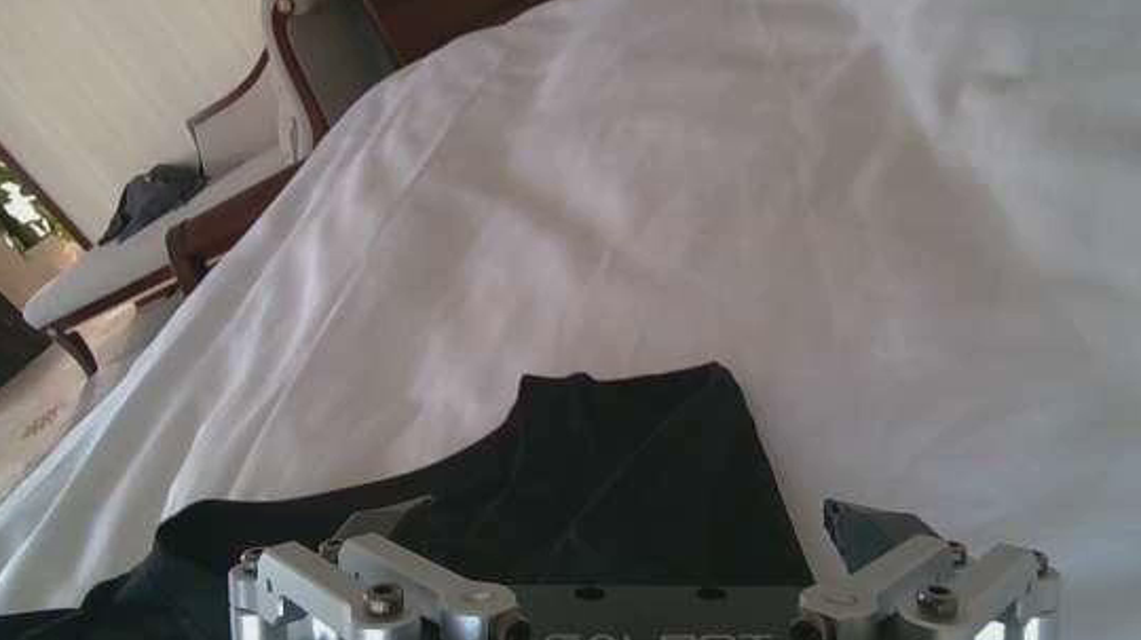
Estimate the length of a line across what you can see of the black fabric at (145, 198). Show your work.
Actual span ≈ 42.9 cm
Edge pixels: (110, 220), (193, 169)
Apparent span = √((193 - 110)² + (220 - 169)²) = 97 px
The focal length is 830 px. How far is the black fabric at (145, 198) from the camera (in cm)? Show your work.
Depth = focal length · actual span / apparent span = 830 · 42.9 / 97 = 367.1 cm
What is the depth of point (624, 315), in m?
0.38
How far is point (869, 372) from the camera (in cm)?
28.9
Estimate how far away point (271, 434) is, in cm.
45.7
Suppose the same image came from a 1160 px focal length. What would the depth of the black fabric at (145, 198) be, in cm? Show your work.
Depth = focal length · actual span / apparent span = 1160 · 42.9 / 97 = 513.0 cm
